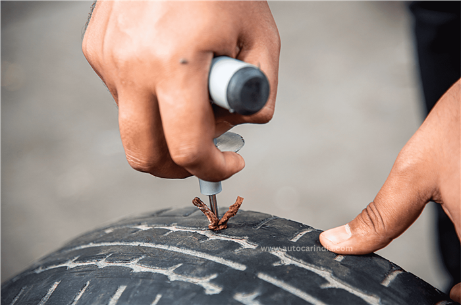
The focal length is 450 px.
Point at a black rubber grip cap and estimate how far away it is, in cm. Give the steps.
Location: (247, 91)
Edge pixels: (241, 114), (254, 68)
Apparent size = √((254 − 241)² + (114 − 68)²) = 48 px
True size ≈ 2.8 cm
Distance from the camera = focal length × true size / apparent size = 450 × 2.8 / 48 = 26.2 cm
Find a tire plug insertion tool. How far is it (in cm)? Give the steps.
Location: (234, 98)
Edge pixels: (213, 211), (242, 61)
Apparent size = √((242 − 213)² + (211 − 61)²) = 153 px
True size ≈ 9.1 cm
Distance from the camera = focal length × true size / apparent size = 450 × 9.1 / 153 = 26.8 cm
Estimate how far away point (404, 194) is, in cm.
33.5
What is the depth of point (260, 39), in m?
0.316
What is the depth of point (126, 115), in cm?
31.1
